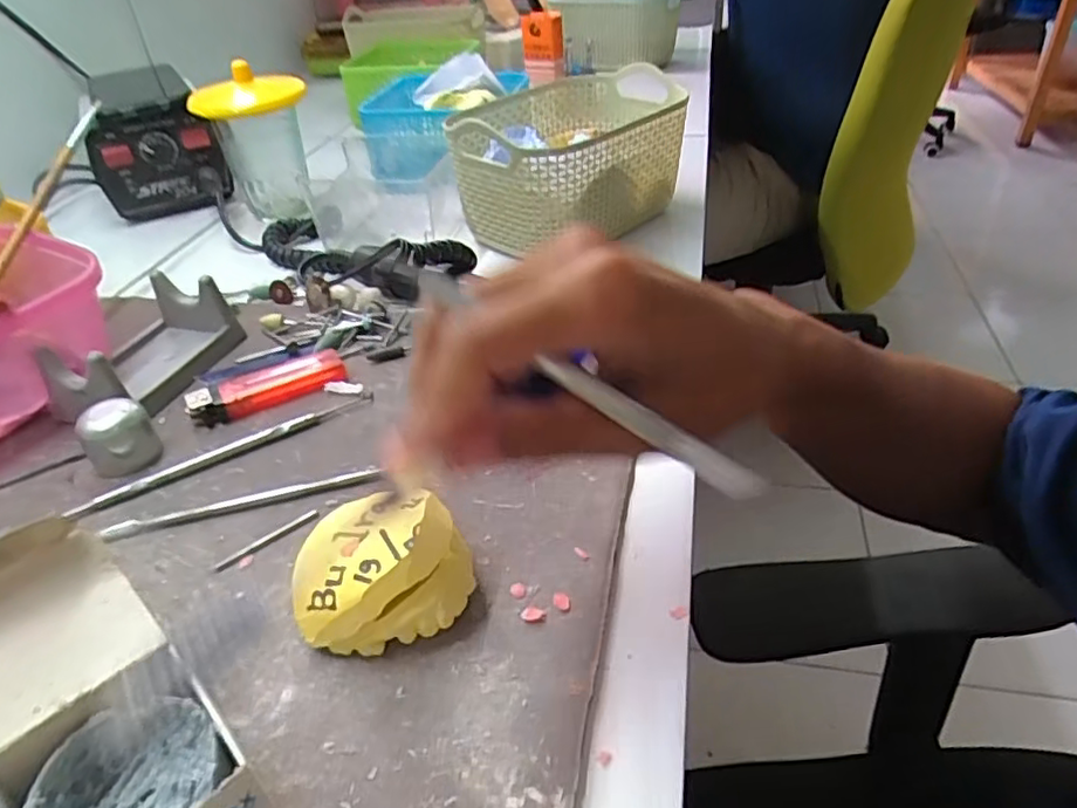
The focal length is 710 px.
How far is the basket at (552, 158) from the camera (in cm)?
51.5
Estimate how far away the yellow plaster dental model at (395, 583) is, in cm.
25.2
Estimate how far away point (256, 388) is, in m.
0.37
